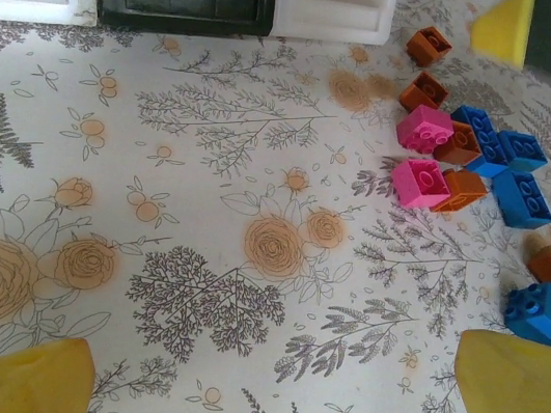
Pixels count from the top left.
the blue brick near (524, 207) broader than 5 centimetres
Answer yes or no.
no
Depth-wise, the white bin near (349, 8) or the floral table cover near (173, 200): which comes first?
the floral table cover
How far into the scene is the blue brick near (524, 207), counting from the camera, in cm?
33.5 centimetres
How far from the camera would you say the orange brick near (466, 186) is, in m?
0.301 metres
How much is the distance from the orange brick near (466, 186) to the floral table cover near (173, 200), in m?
0.214 metres
